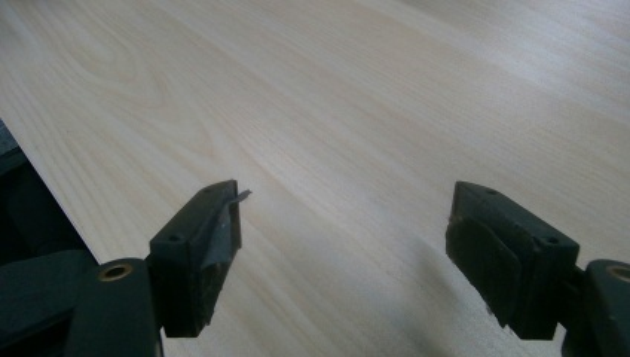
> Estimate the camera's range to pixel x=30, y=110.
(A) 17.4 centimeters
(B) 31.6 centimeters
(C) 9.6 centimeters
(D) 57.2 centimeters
A
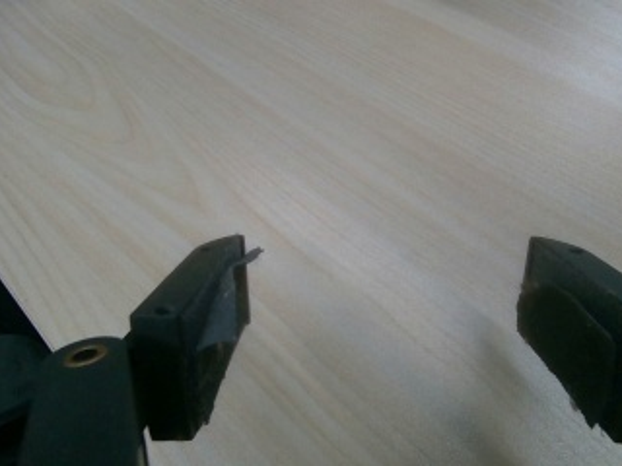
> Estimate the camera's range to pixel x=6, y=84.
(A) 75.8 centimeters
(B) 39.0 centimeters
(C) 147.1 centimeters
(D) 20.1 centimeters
D
